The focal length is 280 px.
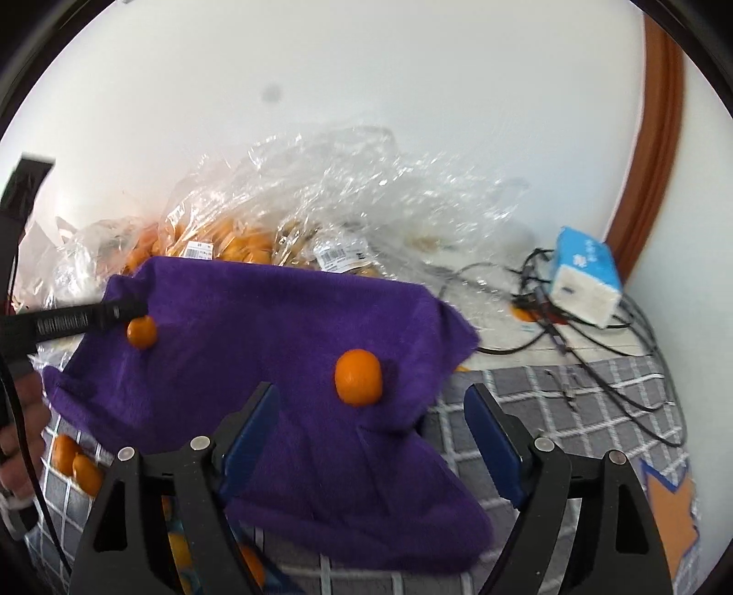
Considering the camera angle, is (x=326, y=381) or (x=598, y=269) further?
(x=598, y=269)

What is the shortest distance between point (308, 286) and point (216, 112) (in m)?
0.287

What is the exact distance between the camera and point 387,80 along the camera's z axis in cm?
25.3

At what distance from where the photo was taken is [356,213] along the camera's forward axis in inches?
11.52

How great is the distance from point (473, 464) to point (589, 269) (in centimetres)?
25.2

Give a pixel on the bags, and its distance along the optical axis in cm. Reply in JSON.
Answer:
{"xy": [366, 192], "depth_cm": 28.8}

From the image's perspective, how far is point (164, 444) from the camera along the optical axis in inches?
6.06

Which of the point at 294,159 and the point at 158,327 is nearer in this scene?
the point at 158,327

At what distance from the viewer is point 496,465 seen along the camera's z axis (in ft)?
0.238

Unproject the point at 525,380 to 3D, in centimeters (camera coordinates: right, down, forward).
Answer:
(13.0, 5.8, 21.0)

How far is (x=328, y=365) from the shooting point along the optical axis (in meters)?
0.221

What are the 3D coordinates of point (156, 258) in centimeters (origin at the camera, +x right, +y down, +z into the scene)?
(-26.3, -6.5, 26.7)

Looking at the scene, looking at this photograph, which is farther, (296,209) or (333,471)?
(296,209)

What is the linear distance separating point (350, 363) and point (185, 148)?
1.276 ft

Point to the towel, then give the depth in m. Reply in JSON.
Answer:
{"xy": [256, 329], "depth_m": 0.243}

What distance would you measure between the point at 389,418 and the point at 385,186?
0.744ft

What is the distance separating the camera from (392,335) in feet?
0.780

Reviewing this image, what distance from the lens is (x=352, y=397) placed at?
179 mm

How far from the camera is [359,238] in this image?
279 millimetres
